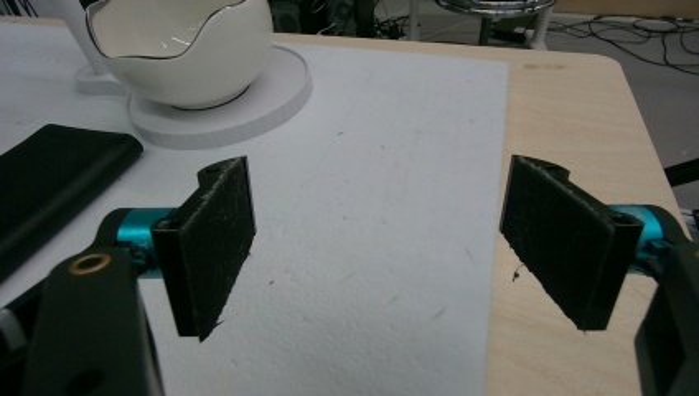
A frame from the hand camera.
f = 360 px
Does the spot at pixel (602,287) appear closer to the camera than the spot at pixel (139,32) in this picture? True or false? True
So how far away from us is the spot at pixel (447,121) in this picture? Report lengths in cm. No need to be exact. Approximately 29 centimeters
how far between the spot at pixel (602,287) and the spot at pixel (422,22)
Report lengths in cm. No need to be exact. Approximately 230 centimeters
Let me know the depth of the spot at pixel (376,228). Report lengths in cm. No need to be exact. Approximately 22 centimeters
Which is closer to where the photo was taken from, the spot at pixel (604,177) or the spot at pixel (422,22)? The spot at pixel (604,177)
